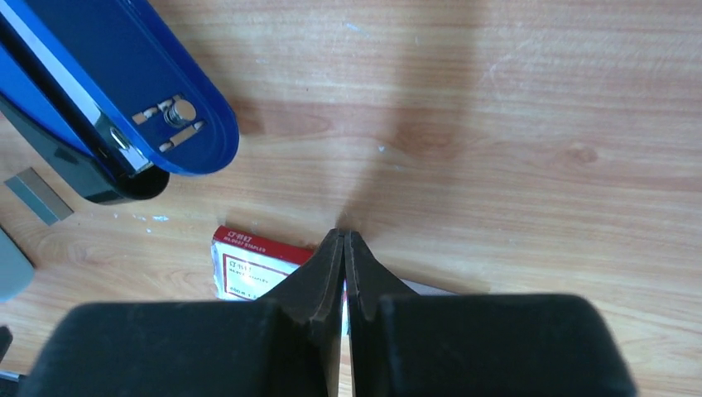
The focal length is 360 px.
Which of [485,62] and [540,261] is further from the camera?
[540,261]

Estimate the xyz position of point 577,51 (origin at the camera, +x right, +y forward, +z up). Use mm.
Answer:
(64, 97, 40)

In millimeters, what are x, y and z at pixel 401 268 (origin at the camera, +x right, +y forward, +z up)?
(24, 154, -31)

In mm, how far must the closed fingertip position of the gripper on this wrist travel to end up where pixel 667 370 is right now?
154

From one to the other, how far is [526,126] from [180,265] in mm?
173

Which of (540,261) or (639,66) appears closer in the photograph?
(639,66)

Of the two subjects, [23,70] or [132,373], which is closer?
[132,373]

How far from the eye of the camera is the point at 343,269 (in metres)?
0.116

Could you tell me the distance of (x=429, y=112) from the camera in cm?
11.5

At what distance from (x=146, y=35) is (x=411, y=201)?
104mm

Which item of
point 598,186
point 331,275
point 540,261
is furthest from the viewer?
point 540,261

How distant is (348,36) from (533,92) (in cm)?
5.8

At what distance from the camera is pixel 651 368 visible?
15.3cm

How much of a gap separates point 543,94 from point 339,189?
7.5 cm

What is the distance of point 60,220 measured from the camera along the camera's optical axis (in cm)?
18.2

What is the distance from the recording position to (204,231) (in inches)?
6.66

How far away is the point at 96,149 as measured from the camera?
12.3 centimetres

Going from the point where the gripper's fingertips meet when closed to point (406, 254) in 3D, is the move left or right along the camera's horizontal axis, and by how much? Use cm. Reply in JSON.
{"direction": "right", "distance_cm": 3.1}

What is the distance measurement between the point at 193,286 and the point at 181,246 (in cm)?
2.9

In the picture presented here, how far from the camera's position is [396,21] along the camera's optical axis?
0.338 feet

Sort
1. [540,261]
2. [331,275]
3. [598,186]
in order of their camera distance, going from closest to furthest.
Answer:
[331,275], [598,186], [540,261]

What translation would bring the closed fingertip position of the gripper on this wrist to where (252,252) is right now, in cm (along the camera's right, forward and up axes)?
(-3.6, 0.8, -0.7)

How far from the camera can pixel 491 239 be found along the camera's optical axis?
5.35 inches

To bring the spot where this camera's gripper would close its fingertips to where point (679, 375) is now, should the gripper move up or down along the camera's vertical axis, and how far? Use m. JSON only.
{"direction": "down", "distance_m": 0.059}

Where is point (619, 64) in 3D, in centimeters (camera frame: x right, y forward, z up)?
(7.5, 9.6, 3.6)

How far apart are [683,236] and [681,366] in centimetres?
7.1

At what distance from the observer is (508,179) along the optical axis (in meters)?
0.121
